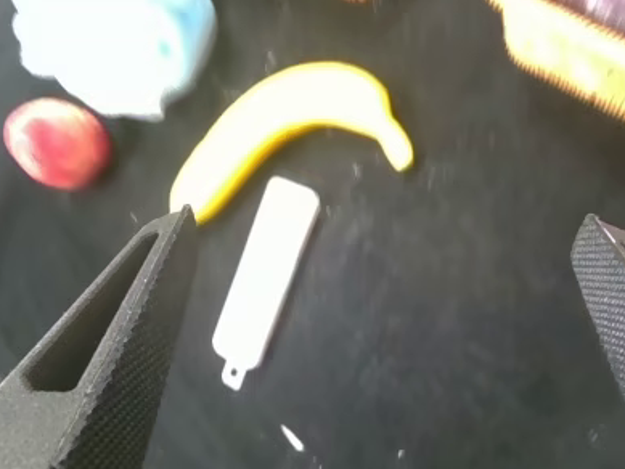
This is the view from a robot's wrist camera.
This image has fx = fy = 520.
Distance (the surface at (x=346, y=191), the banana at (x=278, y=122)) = 6.3 cm
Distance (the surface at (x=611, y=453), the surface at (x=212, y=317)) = 26.6 cm
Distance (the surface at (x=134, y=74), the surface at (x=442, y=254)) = 24.4 cm
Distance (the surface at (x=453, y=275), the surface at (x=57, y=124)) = 33.4 cm
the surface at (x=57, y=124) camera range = 43.2 cm
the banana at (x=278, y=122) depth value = 34.6 cm
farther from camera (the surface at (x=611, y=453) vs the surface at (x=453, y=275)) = The surface at (x=453, y=275)
